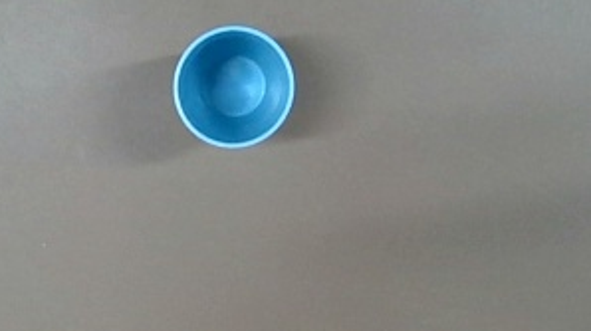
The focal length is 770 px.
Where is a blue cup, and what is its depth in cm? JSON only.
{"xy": [235, 76], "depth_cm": 58.4}
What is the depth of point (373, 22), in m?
0.592
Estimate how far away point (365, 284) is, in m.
0.618
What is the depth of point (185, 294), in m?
0.619
